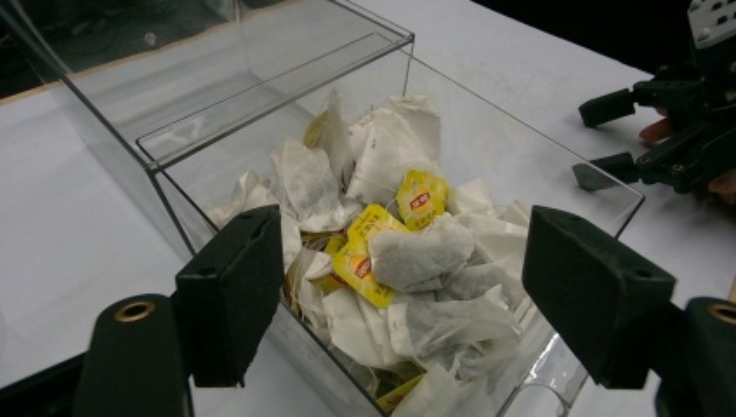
**Question:** Depth of the tea bags at (417, 261) from the viewer in millimetres?
**Answer:** 171 mm.

**Question:** how big is the tea bags at (417, 261) lengthwise
Use millimetres.
**Answer:** 49 mm.

**Question:** would the tea bags at (417, 261) be more than 10 mm across
(Y/N)
**Answer:** Y.

